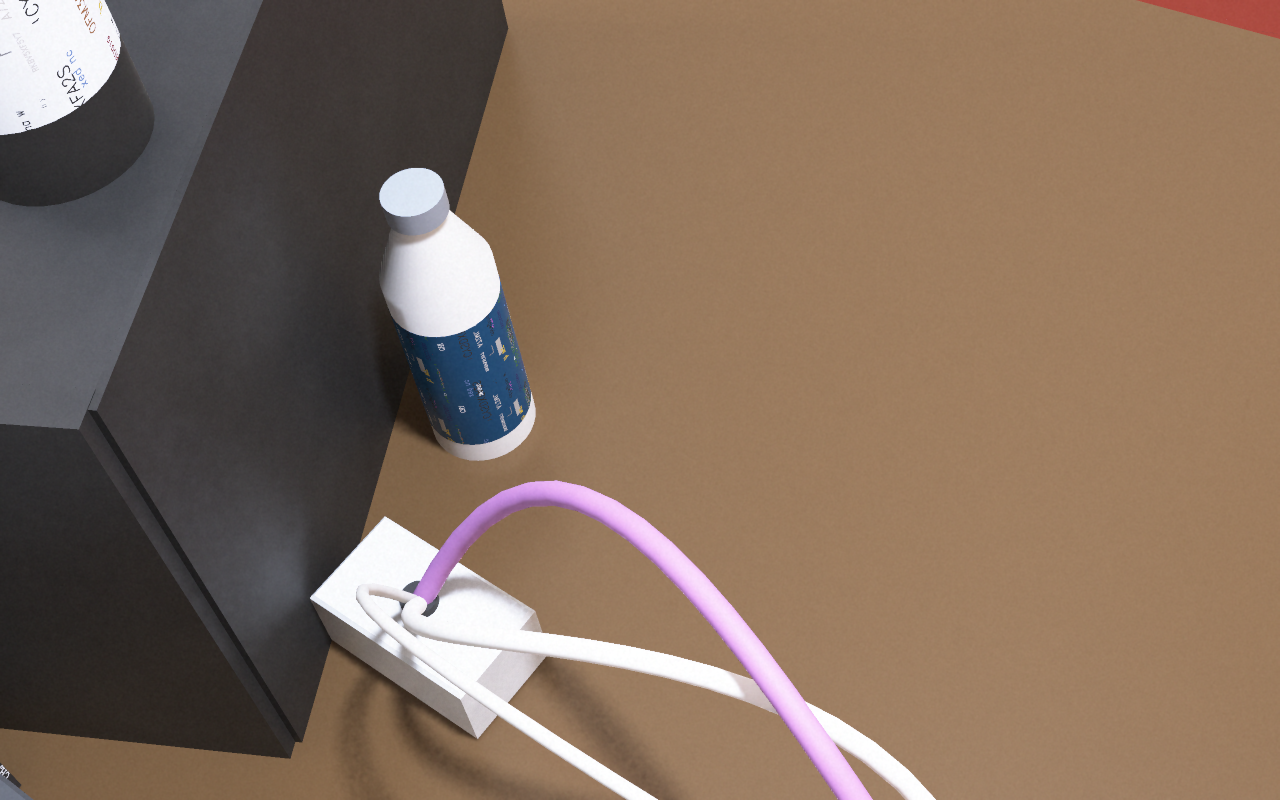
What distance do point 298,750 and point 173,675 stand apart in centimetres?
8.8

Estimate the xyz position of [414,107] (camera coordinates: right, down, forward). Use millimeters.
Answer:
(-122, -158, 969)

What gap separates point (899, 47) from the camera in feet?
3.583

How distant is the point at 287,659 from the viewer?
32.96 inches

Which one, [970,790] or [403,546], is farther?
[403,546]

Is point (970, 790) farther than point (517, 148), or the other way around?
point (517, 148)

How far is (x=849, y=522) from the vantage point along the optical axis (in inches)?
35.41

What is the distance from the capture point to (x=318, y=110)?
833 millimetres

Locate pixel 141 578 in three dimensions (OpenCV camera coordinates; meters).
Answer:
(-0.201, 0.072, 0.726)

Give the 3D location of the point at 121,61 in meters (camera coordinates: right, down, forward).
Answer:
(-0.200, -0.131, 0.694)

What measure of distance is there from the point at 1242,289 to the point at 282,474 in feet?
1.677

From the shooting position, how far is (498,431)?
0.931 meters

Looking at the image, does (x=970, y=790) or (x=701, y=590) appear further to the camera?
(x=970, y=790)

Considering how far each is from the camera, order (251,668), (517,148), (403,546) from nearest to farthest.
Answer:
1. (251,668)
2. (403,546)
3. (517,148)

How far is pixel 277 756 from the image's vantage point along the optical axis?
0.859 metres

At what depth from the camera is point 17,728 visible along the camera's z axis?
88.3cm

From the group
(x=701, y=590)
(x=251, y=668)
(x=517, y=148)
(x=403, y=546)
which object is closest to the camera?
(x=701, y=590)

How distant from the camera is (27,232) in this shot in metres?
0.698

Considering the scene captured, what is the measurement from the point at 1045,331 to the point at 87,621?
0.506 meters

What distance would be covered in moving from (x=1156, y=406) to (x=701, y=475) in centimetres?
23.5

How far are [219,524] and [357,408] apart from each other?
0.168 meters

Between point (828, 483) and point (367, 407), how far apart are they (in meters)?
0.240

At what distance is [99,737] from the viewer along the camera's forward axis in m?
0.875
